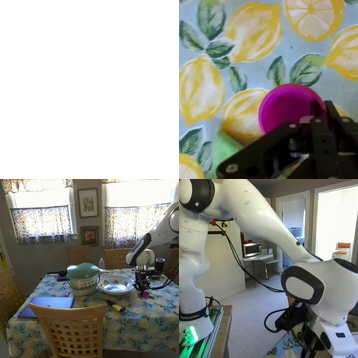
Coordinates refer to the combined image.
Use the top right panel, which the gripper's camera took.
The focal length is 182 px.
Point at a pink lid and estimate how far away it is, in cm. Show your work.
Position in the image: (283, 106)
Edge pixels: (258, 114), (319, 96)
Span in the image = √((319 − 258)² + (114 − 96)²) = 64 px
Real span ≈ 5.8 cm
Distance from the camera = focal length × real span ÷ span in the image = 182 × 5.8 ÷ 64 = 16.5 cm
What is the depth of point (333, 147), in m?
0.092
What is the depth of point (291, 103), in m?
0.177
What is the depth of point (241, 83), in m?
0.235
